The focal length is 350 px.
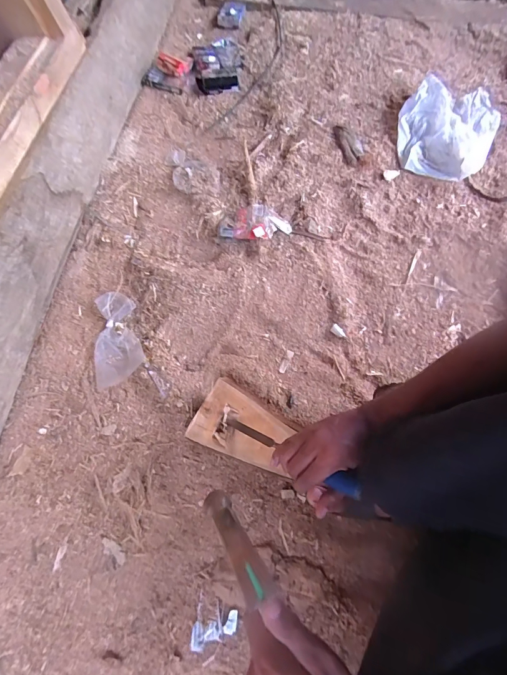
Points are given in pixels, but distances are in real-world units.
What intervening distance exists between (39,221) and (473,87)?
95.5 centimetres

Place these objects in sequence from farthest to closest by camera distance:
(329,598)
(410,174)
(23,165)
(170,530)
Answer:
(410,174) → (23,165) → (170,530) → (329,598)

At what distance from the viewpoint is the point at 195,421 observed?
53.2 centimetres

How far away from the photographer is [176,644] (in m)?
0.47

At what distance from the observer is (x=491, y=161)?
0.72 m

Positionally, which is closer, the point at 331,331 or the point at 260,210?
the point at 331,331

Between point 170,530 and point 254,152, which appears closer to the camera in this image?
point 170,530

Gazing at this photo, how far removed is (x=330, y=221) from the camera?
698mm

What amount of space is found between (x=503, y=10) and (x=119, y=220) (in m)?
1.16

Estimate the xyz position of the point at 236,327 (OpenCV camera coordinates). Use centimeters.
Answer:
(-3.1, -1.7, 63.8)

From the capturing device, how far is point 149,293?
66.4cm

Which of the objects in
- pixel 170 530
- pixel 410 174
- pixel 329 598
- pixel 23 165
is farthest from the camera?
pixel 410 174

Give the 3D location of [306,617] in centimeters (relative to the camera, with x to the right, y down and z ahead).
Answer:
(7.1, 37.7, 47.6)

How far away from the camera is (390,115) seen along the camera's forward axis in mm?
786

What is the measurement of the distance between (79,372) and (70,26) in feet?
2.09

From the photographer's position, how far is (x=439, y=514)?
14.51 inches

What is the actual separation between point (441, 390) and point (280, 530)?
0.31m

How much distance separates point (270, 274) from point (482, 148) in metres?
0.50

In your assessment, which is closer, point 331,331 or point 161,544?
point 161,544

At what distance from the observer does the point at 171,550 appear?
1.701 ft

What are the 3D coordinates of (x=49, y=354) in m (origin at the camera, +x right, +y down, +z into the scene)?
(-0.356, 0.030, 0.616)

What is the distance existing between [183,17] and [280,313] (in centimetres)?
92.9

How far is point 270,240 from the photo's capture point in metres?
0.69
